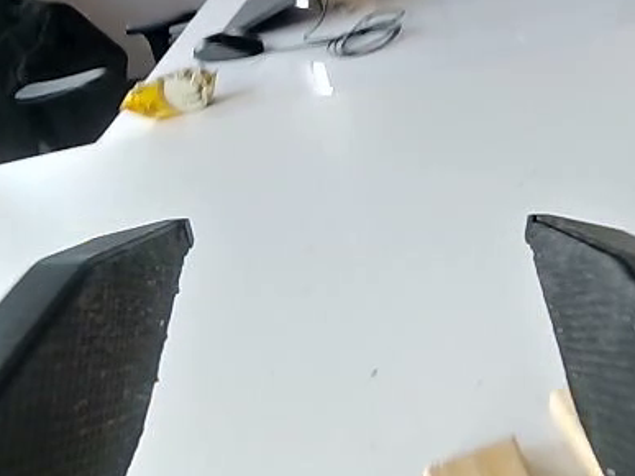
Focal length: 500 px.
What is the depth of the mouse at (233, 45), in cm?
70.9
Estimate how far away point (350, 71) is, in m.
0.569
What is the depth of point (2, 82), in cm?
121.8
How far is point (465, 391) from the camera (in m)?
0.213
